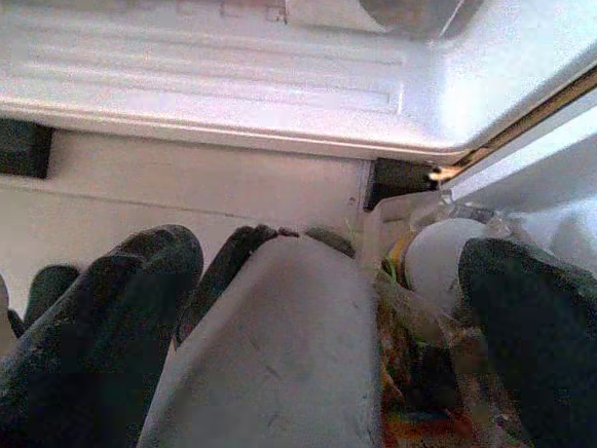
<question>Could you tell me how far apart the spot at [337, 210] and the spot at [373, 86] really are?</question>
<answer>164 millimetres</answer>
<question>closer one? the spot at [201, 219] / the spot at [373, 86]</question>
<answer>the spot at [373, 86]</answer>
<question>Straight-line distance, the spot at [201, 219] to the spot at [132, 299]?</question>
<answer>478 millimetres</answer>
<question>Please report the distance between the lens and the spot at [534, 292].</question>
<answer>78 millimetres</answer>
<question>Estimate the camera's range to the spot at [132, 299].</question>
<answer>68 millimetres</answer>
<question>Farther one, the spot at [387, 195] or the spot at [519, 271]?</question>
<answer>the spot at [387, 195]</answer>
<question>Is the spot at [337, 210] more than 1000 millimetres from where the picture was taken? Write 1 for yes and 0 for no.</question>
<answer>0</answer>
